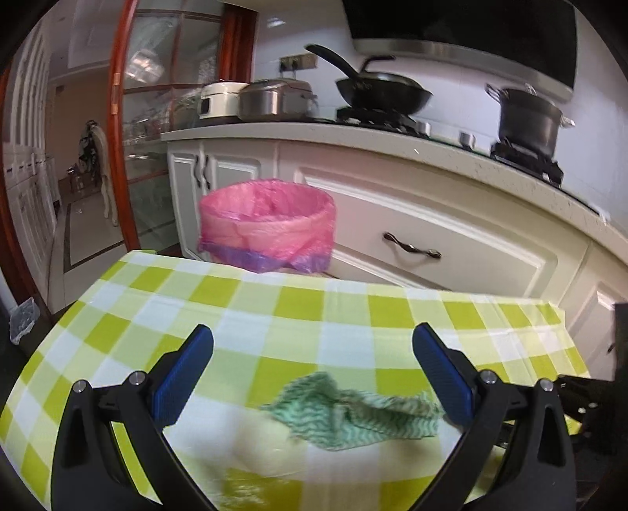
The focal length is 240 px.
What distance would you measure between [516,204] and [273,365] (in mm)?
439

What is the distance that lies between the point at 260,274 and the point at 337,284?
0.108 metres

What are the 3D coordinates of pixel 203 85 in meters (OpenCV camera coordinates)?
(-0.645, -1.021, 1.054)

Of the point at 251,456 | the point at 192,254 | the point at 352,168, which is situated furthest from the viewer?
the point at 192,254

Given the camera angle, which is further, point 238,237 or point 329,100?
point 329,100

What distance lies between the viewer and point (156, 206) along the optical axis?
1.154m

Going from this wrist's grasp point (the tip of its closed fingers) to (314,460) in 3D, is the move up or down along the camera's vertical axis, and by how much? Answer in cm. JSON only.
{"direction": "down", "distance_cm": 11.5}

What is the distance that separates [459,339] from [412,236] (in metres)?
0.254

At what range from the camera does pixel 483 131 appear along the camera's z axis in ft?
2.151

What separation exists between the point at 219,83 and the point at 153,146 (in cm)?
49.7

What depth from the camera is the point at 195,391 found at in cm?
17.4

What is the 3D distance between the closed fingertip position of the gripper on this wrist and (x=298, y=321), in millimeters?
138

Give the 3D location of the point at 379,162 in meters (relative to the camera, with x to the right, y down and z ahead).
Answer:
(0.127, -0.186, 0.428)

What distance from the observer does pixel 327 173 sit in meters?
0.514

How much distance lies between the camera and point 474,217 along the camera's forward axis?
36.4cm

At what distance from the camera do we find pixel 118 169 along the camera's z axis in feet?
2.743

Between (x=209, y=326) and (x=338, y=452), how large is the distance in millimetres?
183

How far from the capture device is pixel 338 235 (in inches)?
22.08

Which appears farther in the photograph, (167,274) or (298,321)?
(167,274)

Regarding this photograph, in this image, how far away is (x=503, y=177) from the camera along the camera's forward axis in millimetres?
282

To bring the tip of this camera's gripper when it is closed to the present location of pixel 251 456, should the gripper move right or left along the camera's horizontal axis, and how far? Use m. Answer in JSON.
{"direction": "left", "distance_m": 0.046}

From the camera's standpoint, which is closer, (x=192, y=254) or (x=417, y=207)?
(x=417, y=207)

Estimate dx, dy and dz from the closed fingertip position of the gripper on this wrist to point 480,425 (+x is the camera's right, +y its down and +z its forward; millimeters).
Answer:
(47, 12, -87)

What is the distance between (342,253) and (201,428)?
0.489 m

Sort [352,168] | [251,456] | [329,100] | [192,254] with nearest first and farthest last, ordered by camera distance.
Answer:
[251,456], [352,168], [329,100], [192,254]

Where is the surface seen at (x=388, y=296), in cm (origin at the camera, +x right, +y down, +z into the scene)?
(10.0, 5.0, 30.8)

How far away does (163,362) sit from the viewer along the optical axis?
74 mm
